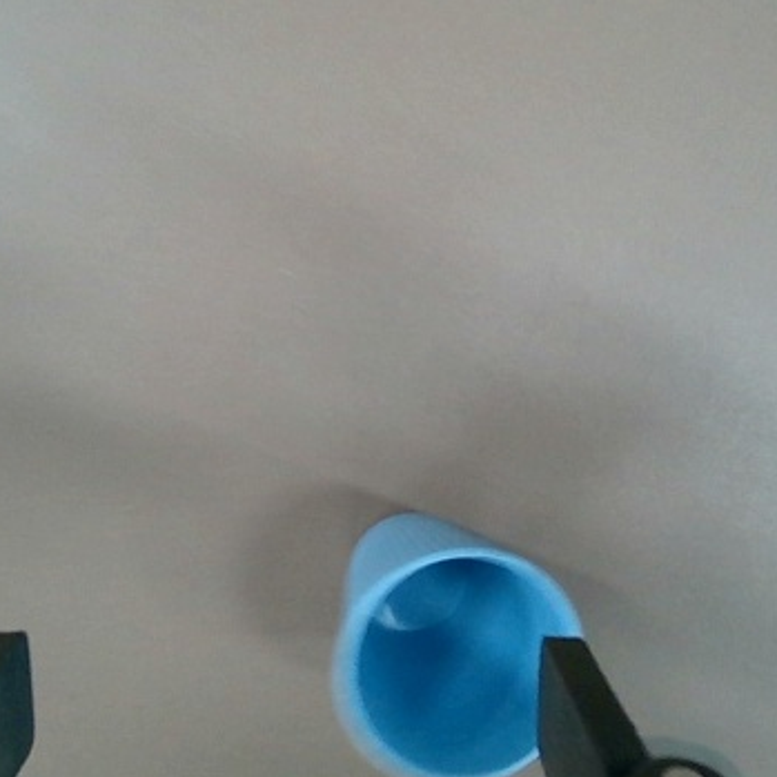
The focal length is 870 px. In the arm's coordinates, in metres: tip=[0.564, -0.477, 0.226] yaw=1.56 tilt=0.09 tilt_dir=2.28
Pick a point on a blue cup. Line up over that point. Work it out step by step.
Blue cup: at (448, 617)
Going straight down, the gripper lands at: (281, 490)
Error right in the image ≈ 0.072 m
Error up in the image ≈ -0.057 m
Image right, in the arm's axes = (cos(yaw), sin(yaw)) = (cos(1.56), sin(1.56)) = (0.011, 1.000)
Image up, in the arm's axes = (-sin(yaw), cos(yaw)) = (-1.000, 0.011)
Move = error right × image right + error up × image up = 0.072 × (0.011, 1.000) + (-0.057) × (-1.000, 0.011) = (0.058, 0.071) m
New position = tip + move = (0.564, -0.477) + (0.058, 0.071) = (0.622, -0.406) m
Distance to move = √(0.058² + 0.071²) = 0.092 m
Already lined up (within 0.02 m)? 0.092 ≥ 0.02, so no
